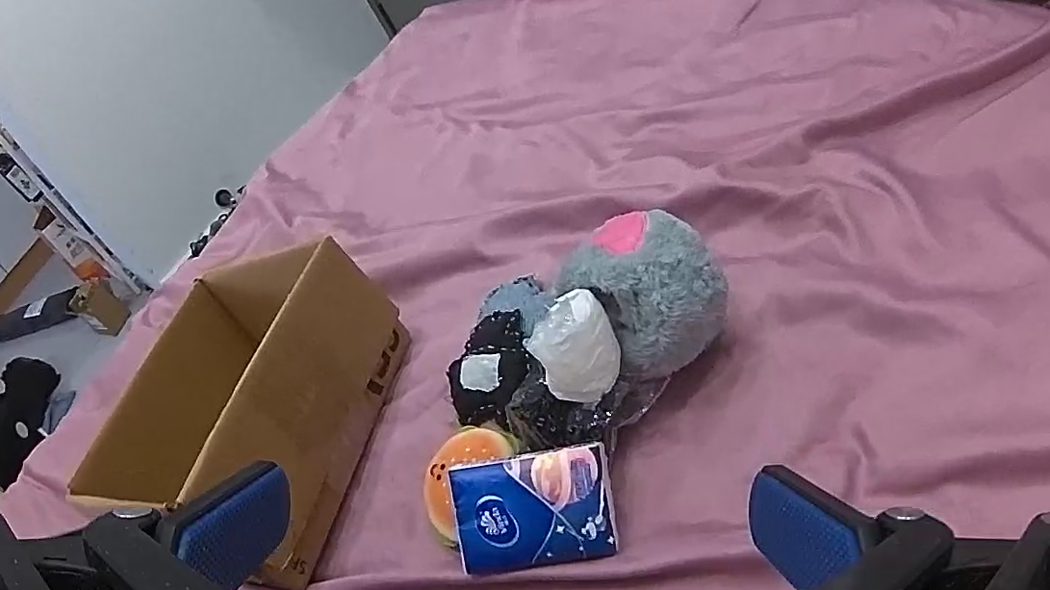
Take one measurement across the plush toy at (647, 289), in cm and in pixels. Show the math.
Physical span ≈ 7.7 cm
Endpoints: (601, 226), (696, 356)
Span in the image = sqrt((696 - 601)^2 + (356 - 226)^2) = 161 px
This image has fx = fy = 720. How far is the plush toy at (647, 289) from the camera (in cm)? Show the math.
Depth = focal length * physical span / span in the image = 720 * 7.7 / 161 = 34.4 cm
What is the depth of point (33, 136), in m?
1.286
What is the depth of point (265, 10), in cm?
159.8
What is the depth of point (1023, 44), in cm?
38.8
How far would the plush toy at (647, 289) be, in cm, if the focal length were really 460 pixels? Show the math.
Depth = focal length * physical span / span in the image = 460 * 7.7 / 161 = 22.0 cm
